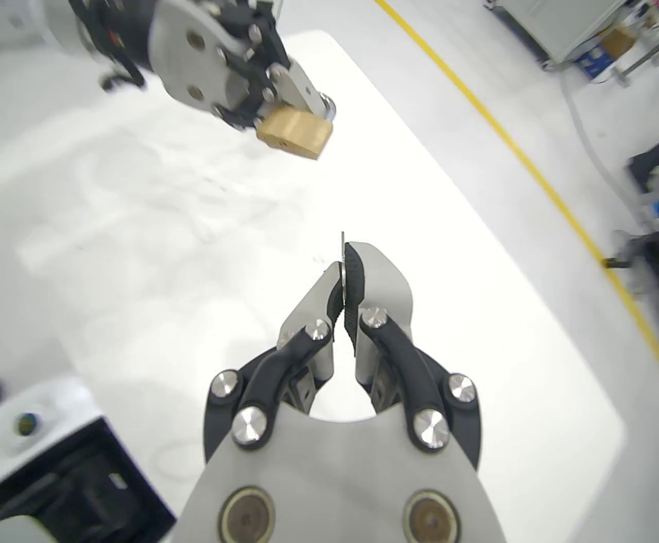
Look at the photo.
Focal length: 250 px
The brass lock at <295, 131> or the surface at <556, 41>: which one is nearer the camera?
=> The brass lock at <295, 131> is nearer.
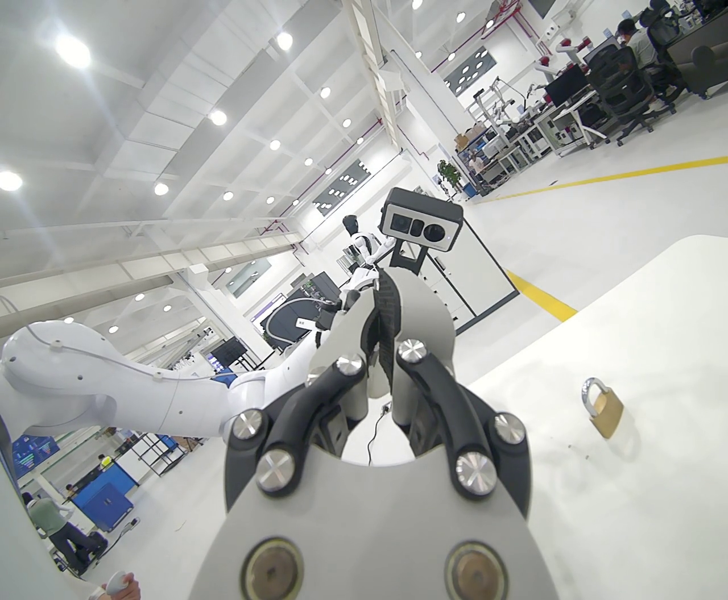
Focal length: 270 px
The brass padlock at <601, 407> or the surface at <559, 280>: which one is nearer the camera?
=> The brass padlock at <601, 407> is nearer.
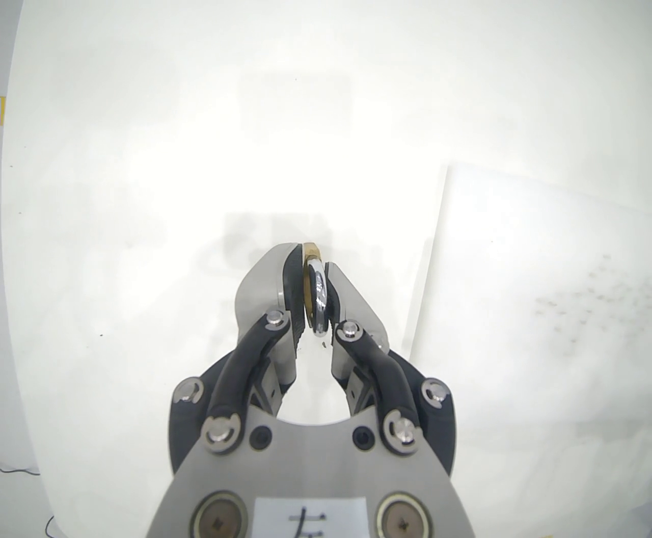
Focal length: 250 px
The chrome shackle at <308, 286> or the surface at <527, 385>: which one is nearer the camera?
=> The chrome shackle at <308, 286> is nearer.
